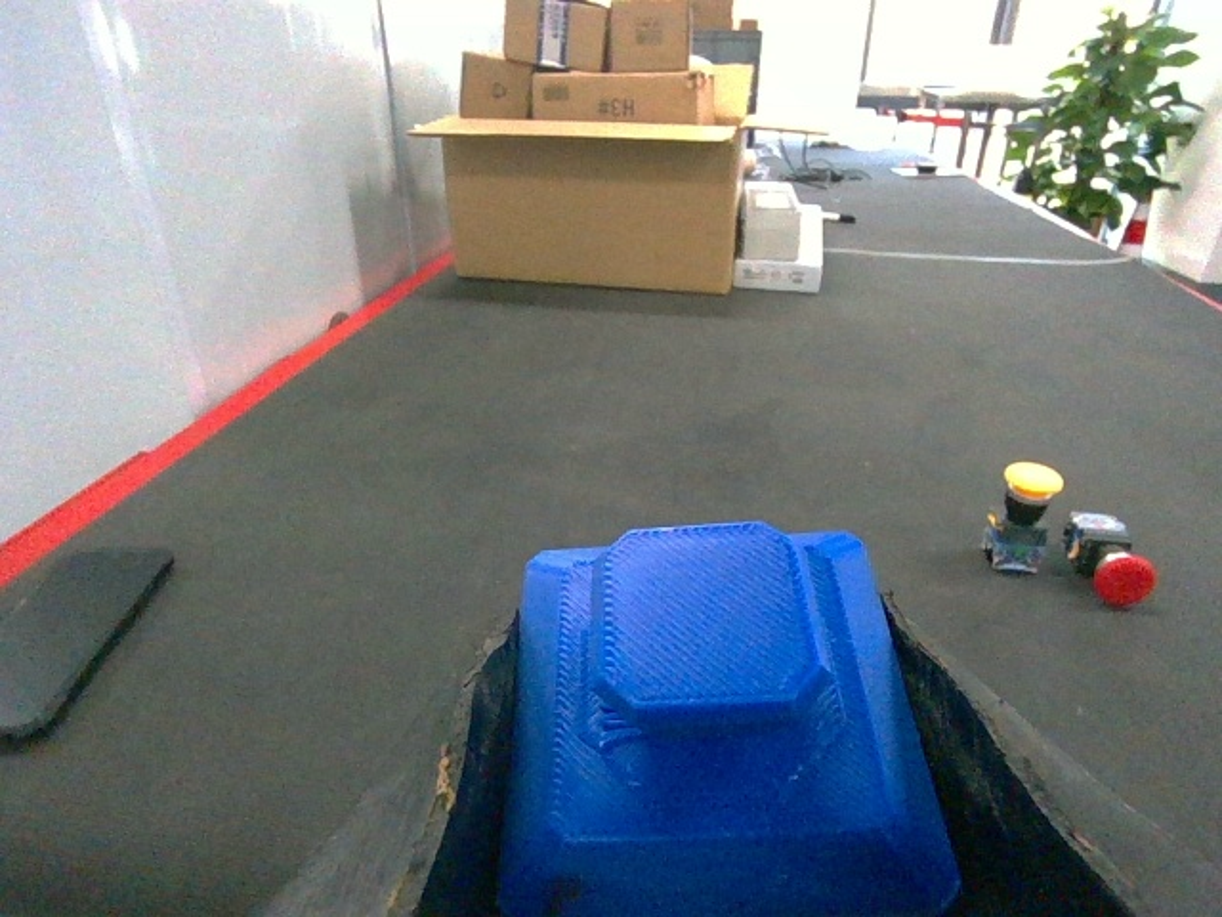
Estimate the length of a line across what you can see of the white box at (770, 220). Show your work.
Actual size ~ 8.9 cm
Opposite edges: (742, 220), (800, 222)
Size in pixels = sqrt((800 - 742)**2 + (222 - 220)**2) = 58 px
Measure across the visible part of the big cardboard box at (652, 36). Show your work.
Actual size ~ 12.0 cm
Opposite edges: (610, 36), (690, 36)
Size in pixels = 690 - 610 = 80 px
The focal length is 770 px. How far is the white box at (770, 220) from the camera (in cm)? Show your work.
Depth = focal length * actual size / size in pixels = 770 * 8.9 / 58 = 118.2 cm
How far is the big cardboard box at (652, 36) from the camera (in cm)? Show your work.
Depth = focal length * actual size / size in pixels = 770 * 12.0 / 80 = 115.5 cm
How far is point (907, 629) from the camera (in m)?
0.083
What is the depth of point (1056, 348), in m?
1.034
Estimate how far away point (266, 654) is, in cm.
50.5
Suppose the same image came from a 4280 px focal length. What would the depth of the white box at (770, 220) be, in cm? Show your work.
Depth = focal length * actual size / size in pixels = 4280 * 8.9 / 58 = 656.8 cm
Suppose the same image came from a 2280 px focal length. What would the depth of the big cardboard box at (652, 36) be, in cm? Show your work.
Depth = focal length * actual size / size in pixels = 2280 * 12.0 / 80 = 342.0 cm
